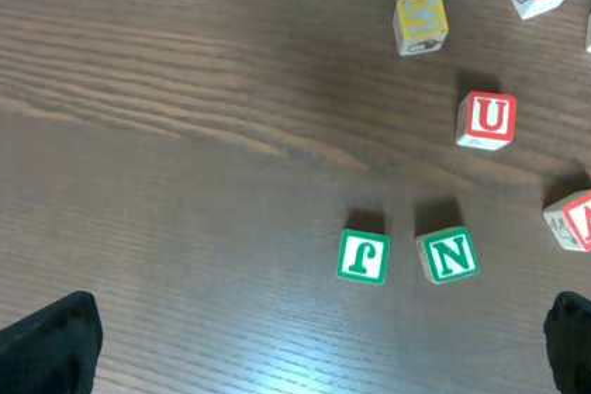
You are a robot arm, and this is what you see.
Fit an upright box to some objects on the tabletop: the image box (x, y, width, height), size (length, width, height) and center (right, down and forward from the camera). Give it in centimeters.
1. red letter block: [456, 91, 62, 60], [3.4, 3.4, 3.1], [12.7, -4.9, 30.2] cm

